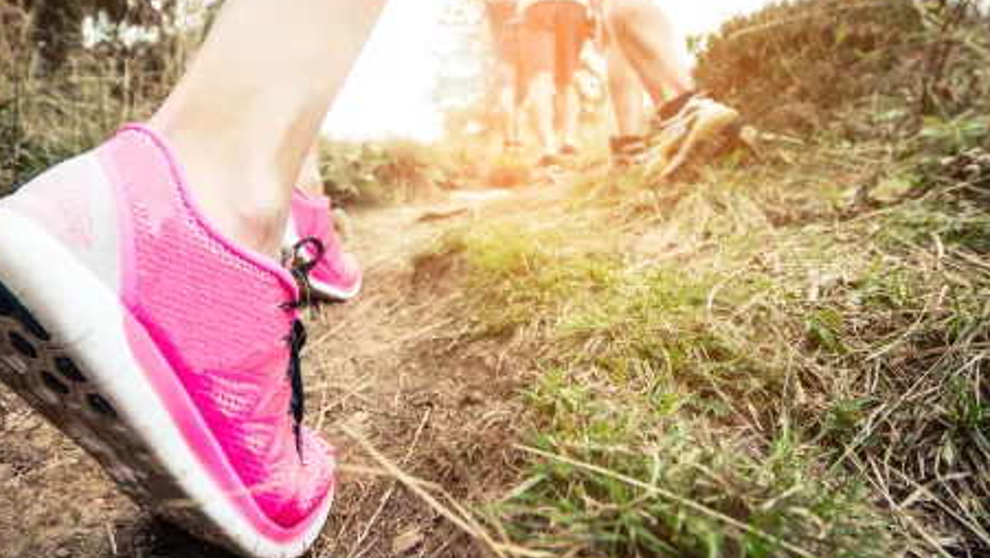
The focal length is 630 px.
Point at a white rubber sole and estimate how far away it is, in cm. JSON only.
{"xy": [80, 365], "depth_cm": 28.2}
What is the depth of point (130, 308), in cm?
30.7
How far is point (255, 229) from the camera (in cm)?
34.1
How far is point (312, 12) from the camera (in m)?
0.343
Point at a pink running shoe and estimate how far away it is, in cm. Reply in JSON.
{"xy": [145, 341], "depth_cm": 30.8}
